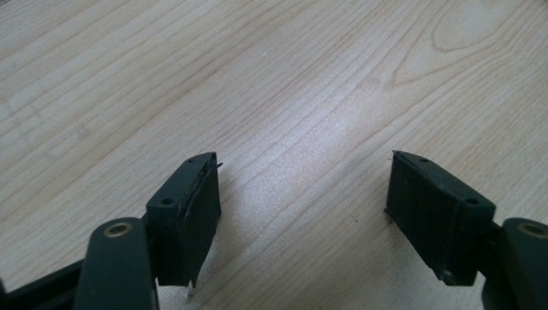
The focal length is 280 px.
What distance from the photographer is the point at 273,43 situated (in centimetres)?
13.1

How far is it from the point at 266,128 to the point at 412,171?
0.198ft

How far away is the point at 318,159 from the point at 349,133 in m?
0.017

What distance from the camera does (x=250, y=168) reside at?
0.113 meters

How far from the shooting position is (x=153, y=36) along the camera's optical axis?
135 mm

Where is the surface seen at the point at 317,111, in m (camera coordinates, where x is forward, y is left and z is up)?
(0.120, -0.018, 0.019)

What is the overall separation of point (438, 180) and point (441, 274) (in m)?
0.023

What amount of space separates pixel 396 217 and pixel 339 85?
6.1cm

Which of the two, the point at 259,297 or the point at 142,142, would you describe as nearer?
the point at 259,297

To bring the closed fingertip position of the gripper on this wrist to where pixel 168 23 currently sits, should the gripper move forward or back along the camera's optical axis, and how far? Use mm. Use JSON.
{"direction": "forward", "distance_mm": 24}

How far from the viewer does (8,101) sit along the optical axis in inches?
5.00

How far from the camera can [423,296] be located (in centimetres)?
9.6

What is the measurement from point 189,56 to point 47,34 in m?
0.074

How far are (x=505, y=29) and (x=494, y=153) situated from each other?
0.063 metres

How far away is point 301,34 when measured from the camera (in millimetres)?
132

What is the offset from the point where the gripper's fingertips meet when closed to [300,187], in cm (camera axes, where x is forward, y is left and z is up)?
(-0.4, -0.1, -0.5)

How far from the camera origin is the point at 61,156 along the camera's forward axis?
118mm

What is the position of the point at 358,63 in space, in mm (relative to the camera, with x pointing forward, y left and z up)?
(126, -38, 41)

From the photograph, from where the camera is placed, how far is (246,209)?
0.354 ft

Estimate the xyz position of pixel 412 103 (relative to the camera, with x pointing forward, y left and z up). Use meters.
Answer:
(0.119, -0.059, 0.022)

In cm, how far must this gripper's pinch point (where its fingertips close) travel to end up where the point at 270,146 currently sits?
1.6

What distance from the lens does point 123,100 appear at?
4.92 inches

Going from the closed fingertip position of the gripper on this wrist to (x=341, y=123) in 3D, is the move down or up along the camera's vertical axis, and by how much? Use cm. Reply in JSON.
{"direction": "up", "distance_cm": 2.1}

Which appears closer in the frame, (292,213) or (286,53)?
(292,213)
